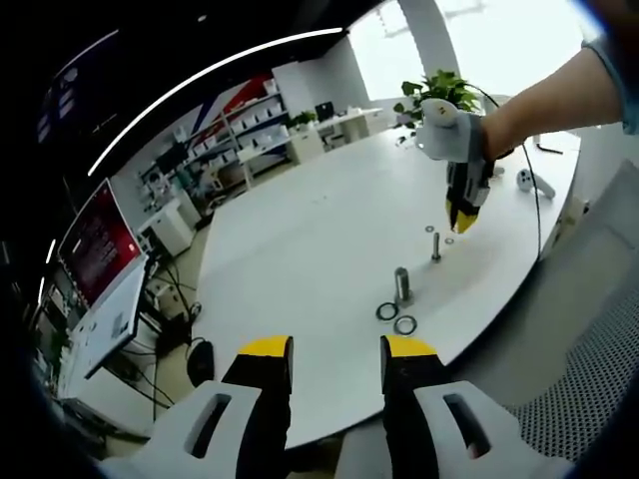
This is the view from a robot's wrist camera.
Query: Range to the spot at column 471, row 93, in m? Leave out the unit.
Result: 0.607
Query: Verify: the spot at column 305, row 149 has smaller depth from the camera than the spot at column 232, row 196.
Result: Yes.
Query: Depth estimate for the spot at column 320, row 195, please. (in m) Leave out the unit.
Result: 0.739
